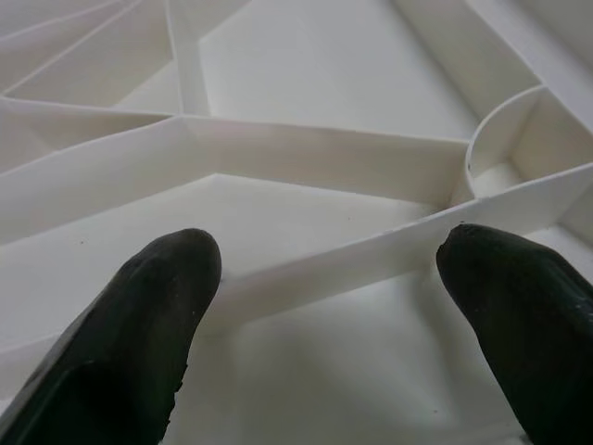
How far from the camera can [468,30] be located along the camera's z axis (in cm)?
14.1

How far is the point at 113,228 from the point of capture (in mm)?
151

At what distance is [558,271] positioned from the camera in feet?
0.214

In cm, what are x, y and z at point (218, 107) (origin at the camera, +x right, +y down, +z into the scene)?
(-3.8, -5.1, 16.6)

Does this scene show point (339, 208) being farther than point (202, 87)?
No

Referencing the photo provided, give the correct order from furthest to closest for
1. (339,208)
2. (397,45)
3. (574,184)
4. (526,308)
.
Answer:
(397,45), (339,208), (574,184), (526,308)

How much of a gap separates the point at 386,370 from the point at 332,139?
7.3 centimetres

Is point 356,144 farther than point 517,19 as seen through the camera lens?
No

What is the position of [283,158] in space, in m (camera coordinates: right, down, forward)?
(-0.007, -0.023, 0.139)

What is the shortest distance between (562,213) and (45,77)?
0.691 ft

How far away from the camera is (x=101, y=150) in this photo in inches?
5.41

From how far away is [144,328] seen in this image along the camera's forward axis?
0.207 feet

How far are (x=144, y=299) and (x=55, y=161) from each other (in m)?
0.105

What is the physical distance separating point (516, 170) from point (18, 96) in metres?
0.203

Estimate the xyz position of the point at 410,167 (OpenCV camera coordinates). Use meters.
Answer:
(0.035, -0.017, 0.121)

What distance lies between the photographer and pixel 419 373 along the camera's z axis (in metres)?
0.105

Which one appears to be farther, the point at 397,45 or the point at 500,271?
the point at 397,45

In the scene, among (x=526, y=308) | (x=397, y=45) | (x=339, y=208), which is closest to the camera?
(x=526, y=308)

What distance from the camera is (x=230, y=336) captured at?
118 mm

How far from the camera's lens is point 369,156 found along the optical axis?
124 millimetres

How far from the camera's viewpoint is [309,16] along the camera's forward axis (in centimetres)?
18.9

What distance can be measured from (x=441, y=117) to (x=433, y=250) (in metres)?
0.060

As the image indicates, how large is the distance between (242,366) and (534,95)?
0.118 m
